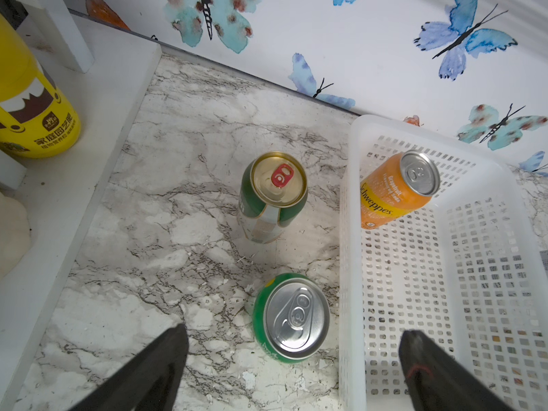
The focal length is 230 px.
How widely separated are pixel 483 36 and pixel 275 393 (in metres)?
0.510

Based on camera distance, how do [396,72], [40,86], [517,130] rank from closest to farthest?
[40,86] → [396,72] → [517,130]

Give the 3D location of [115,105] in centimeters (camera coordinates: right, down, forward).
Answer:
(-19.8, -11.9, 31.3)

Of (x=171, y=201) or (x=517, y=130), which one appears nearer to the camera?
(x=171, y=201)

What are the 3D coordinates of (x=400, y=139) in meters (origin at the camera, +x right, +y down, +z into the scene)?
(0.165, -0.080, 0.288)

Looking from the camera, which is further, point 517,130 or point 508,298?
point 517,130

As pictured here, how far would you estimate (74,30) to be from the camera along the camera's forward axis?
285mm

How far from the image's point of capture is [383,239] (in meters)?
0.336

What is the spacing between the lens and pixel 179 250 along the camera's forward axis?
281mm

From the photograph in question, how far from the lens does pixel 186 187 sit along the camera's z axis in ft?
1.013

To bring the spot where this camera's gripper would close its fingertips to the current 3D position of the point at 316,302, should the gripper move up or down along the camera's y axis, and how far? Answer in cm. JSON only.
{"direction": "down", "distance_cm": 2.0}

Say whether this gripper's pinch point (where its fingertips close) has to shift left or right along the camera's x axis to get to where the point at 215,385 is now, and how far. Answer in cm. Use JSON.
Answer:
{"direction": "left", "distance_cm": 6.8}

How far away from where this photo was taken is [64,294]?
0.247 m

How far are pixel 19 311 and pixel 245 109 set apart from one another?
0.327 m

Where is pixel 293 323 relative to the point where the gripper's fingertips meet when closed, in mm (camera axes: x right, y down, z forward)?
(7, 30, 77)

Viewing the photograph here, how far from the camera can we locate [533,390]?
230 millimetres

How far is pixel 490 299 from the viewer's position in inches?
11.23

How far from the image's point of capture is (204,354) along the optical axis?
25.0cm

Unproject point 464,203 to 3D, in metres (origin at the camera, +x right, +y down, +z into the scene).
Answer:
(0.301, -0.002, 0.339)

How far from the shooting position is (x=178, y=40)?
1.280ft

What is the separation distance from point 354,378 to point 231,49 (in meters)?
0.441

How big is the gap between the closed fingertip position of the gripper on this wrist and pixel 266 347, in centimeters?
8.8

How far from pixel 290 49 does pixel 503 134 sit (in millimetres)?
440

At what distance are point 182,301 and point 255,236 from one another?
105 millimetres

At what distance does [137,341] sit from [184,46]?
0.403m

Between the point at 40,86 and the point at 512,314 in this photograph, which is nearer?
the point at 40,86

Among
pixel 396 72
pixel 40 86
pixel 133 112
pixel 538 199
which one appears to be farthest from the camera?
pixel 538 199
